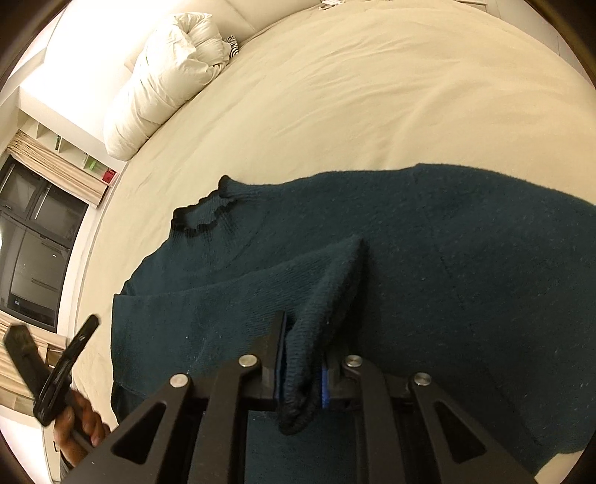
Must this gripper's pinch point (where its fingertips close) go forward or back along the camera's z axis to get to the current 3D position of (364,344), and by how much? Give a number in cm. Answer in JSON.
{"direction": "back", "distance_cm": 2.6}

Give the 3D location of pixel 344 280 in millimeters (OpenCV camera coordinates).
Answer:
(22, 11, 108)

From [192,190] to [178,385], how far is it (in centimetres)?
29.9

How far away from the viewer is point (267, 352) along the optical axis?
0.087 meters

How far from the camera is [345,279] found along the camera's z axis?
4.29 inches

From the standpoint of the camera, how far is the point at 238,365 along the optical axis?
0.077 metres

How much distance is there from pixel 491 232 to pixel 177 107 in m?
1.177

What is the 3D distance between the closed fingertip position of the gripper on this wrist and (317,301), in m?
0.032

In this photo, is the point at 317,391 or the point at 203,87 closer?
the point at 317,391

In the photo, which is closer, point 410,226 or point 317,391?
point 317,391

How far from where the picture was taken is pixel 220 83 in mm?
590

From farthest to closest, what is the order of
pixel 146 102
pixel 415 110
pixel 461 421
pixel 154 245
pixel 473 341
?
1. pixel 146 102
2. pixel 154 245
3. pixel 415 110
4. pixel 473 341
5. pixel 461 421

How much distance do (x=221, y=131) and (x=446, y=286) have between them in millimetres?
392

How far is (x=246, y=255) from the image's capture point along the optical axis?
0.178m

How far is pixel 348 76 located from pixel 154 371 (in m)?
0.400

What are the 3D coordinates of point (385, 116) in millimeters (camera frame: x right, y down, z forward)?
(74, -121, 159)

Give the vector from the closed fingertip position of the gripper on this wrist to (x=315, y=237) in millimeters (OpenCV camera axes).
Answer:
(9, -50, 16)

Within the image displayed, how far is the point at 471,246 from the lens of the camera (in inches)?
3.55

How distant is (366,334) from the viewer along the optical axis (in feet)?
0.344

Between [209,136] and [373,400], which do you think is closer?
[373,400]

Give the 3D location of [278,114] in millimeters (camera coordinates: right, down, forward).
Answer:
(-26, -185, 252)

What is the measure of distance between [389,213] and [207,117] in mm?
525

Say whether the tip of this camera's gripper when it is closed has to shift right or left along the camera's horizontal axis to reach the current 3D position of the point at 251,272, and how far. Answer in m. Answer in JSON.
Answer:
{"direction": "left", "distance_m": 0.034}

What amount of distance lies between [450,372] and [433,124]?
0.168 metres

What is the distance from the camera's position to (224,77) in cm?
62.5

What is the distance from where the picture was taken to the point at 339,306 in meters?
0.104

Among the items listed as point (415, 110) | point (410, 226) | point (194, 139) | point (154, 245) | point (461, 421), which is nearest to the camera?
point (461, 421)
